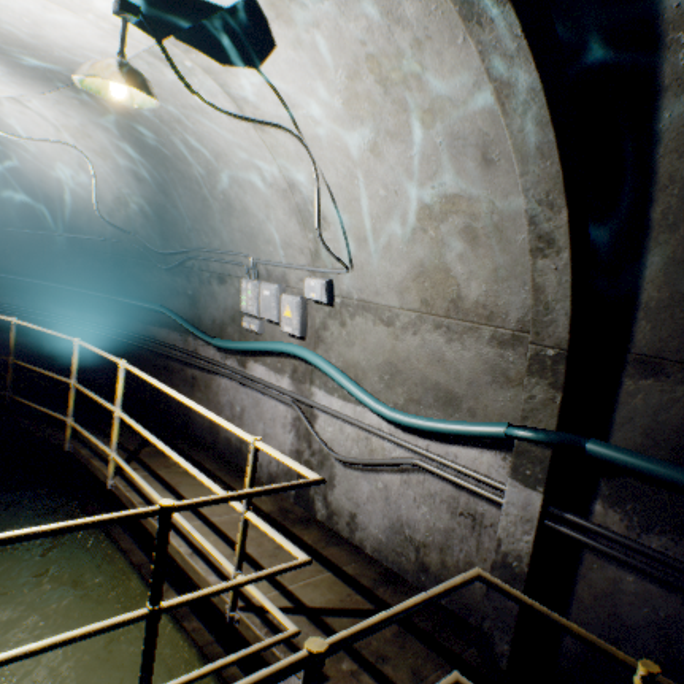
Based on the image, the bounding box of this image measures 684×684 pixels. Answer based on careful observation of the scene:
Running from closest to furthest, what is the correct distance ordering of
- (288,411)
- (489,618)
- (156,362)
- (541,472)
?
(541,472), (489,618), (288,411), (156,362)

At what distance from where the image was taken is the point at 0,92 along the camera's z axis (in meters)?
5.92

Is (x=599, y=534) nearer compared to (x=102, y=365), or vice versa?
(x=599, y=534)

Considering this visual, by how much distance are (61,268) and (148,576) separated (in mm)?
5452

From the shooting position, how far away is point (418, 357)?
416 centimetres

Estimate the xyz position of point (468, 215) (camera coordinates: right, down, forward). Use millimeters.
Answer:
(868, -846, 3387)

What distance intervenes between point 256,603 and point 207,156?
4.18 m

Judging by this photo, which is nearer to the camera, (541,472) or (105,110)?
(541,472)

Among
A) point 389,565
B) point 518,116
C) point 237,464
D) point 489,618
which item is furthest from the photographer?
point 237,464

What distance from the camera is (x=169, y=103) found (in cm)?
488

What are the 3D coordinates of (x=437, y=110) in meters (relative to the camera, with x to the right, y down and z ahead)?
(0.58, -1.36, 3.03)

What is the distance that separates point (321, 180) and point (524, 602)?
11.4 ft

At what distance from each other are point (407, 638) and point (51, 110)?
665 cm

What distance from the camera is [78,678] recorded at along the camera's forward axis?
4.06 metres

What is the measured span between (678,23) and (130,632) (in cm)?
567

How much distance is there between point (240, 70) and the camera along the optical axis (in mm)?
3816

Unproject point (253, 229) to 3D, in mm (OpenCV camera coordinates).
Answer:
(-920, -1192, 5623)

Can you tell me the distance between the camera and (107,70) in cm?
307

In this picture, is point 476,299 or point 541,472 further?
point 476,299

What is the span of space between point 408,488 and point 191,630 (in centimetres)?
218

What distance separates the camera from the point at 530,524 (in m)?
3.15

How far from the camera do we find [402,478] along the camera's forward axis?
429cm

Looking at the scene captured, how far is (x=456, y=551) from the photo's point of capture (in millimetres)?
3836
